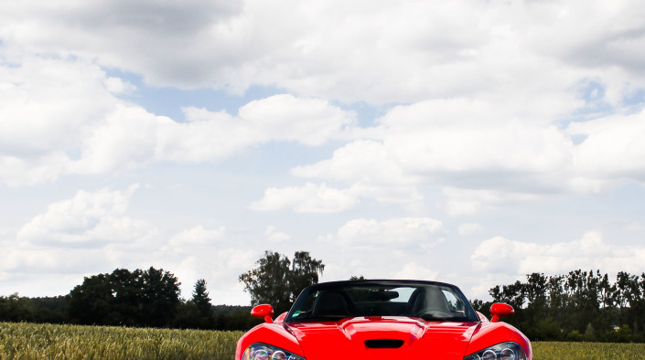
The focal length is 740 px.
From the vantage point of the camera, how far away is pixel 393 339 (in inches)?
223

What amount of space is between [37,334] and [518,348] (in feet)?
41.6

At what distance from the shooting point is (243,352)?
19.9ft

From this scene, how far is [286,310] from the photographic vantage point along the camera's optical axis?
26.3ft

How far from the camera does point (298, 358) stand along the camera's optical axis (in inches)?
225

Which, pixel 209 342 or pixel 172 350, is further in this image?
pixel 209 342

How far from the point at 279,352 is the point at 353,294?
2.22 m

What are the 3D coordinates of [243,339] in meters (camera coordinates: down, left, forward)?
(1.31, 0.63, 6.20)

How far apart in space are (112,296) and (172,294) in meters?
6.37

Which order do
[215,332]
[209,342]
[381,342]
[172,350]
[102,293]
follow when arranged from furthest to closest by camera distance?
[102,293] → [215,332] → [209,342] → [172,350] → [381,342]

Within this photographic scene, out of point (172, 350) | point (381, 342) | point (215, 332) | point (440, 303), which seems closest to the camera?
point (381, 342)

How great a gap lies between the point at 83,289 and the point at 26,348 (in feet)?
238

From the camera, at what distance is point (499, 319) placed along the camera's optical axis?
7.00 meters

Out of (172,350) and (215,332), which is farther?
(215,332)

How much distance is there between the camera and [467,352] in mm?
5606

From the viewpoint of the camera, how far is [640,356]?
1772 cm

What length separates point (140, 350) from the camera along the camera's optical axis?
9.69 metres

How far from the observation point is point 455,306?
23.5 feet

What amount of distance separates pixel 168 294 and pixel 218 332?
202 feet

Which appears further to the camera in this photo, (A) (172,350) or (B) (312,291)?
(A) (172,350)

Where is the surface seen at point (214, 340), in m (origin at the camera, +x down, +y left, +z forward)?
(3.24, 2.15, 15.27)

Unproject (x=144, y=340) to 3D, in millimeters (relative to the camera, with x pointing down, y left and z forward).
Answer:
(2502, 2747, 11877)

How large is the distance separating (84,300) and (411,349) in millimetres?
76010
